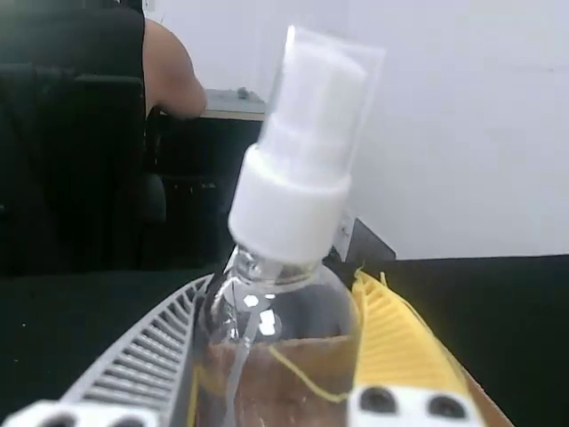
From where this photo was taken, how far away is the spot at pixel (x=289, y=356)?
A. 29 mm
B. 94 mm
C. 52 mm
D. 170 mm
B
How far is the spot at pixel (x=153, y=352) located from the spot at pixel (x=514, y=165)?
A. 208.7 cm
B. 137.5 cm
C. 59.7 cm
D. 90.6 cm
D
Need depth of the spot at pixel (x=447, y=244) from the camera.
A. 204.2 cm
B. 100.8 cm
B
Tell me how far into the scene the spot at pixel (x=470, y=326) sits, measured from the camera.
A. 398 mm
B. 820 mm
A
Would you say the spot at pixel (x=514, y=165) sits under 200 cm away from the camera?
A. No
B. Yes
B
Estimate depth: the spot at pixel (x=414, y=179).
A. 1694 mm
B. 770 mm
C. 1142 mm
C
